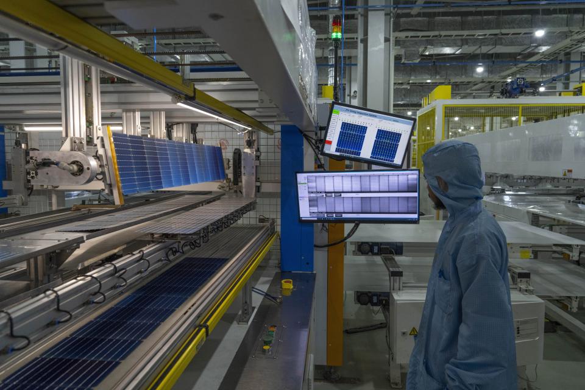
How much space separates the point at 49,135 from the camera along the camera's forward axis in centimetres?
856

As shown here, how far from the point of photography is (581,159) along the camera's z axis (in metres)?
3.56

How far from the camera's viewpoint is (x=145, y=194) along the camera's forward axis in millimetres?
5234

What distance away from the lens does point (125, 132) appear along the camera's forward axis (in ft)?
14.0

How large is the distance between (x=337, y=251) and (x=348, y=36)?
5.69 meters

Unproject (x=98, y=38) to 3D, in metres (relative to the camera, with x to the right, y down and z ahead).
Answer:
(-0.69, -0.56, 1.33)

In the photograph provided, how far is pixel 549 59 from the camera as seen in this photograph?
10062mm

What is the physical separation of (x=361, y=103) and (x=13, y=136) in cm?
748

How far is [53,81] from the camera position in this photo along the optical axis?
374 cm

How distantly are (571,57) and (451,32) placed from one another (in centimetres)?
538

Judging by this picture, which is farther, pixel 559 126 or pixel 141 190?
pixel 559 126

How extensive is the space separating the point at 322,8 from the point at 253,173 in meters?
3.17

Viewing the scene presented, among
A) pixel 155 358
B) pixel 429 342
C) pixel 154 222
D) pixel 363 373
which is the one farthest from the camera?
pixel 363 373

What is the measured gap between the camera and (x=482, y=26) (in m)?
7.27

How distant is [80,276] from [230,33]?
4.79ft

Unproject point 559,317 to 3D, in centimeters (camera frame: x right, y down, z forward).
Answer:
(281, 129, 396)

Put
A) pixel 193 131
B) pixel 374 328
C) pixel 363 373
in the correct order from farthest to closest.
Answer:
pixel 193 131, pixel 374 328, pixel 363 373

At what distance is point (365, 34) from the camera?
531 cm

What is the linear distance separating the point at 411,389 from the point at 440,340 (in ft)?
1.40

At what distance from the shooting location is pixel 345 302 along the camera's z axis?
222 inches

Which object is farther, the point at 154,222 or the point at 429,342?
the point at 154,222

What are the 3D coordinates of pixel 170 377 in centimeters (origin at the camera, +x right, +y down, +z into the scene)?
(-47, 71, 145)

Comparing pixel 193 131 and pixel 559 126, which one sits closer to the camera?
pixel 559 126
